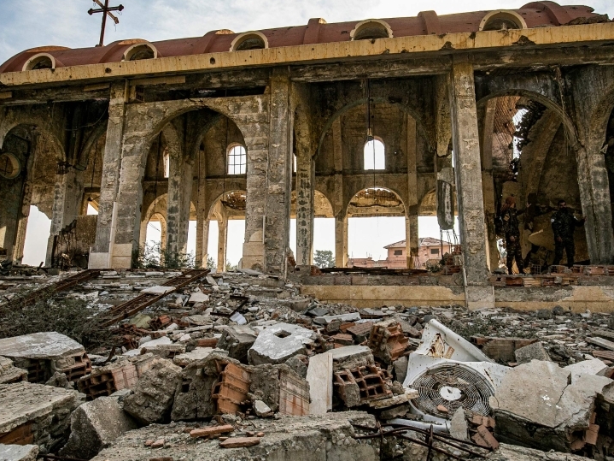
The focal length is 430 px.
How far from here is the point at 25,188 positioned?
16.7 meters

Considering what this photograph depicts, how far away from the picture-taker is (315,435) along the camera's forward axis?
8.75ft

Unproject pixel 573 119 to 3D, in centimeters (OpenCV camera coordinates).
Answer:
(727, -303, 1117)

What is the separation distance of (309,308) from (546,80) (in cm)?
912

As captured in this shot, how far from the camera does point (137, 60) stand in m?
11.3

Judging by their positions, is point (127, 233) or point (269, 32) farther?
point (269, 32)

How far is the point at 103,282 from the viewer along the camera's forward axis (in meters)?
9.28

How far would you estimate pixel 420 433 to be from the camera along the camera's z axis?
9.95ft

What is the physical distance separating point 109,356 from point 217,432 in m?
2.64

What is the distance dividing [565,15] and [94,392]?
1363 cm

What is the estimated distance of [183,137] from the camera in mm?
15377

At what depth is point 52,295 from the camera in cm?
799

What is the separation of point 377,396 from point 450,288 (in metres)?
6.26

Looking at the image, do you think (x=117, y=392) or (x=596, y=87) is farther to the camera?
(x=596, y=87)

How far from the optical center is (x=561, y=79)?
10849mm

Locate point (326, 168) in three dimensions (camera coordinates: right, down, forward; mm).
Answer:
(881, -2726, 18619)

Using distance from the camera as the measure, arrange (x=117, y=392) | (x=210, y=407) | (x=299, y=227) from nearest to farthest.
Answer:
1. (x=210, y=407)
2. (x=117, y=392)
3. (x=299, y=227)

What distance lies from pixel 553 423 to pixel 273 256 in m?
7.68

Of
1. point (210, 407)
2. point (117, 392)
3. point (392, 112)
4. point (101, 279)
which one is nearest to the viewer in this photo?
point (210, 407)

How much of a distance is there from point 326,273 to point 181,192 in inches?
310

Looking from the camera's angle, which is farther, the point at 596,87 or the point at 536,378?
the point at 596,87

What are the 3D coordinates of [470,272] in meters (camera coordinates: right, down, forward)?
(3.54, 0.90, 9.10)

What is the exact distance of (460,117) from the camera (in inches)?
387
